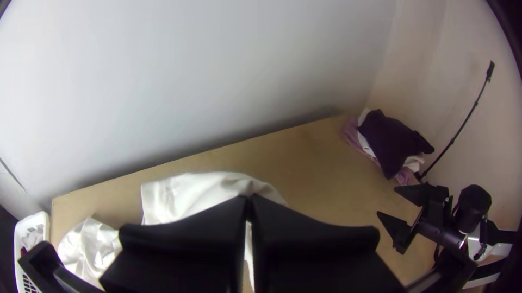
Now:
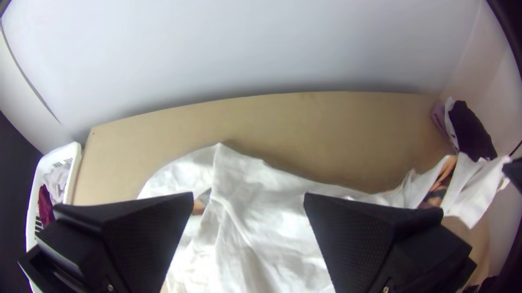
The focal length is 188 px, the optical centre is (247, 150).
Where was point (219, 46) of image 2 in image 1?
[133, 123]
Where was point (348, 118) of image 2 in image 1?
[243, 166]
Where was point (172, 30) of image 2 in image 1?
[96, 116]
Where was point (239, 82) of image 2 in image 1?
[157, 148]
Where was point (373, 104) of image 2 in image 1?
[271, 145]
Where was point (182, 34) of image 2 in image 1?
[104, 119]
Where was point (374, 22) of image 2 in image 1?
[266, 65]
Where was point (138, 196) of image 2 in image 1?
[95, 252]
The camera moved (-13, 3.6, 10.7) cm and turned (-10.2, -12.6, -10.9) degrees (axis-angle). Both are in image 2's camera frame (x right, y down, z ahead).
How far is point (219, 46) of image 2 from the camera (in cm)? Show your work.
Same point in image 1: (133, 123)
Lens distortion: too large to triangulate
Estimated depth ≈ 40.6 cm
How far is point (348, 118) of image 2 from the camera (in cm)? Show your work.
Same point in image 1: (243, 166)
Lens distortion: too large to triangulate
Estimated depth ≈ 37.5 cm
